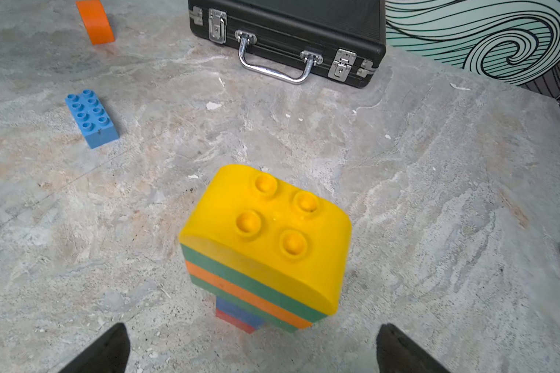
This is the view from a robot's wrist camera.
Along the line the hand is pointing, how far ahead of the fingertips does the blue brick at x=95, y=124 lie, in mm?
208
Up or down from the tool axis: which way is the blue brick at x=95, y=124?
up
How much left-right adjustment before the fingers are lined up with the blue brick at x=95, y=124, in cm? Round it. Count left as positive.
+17
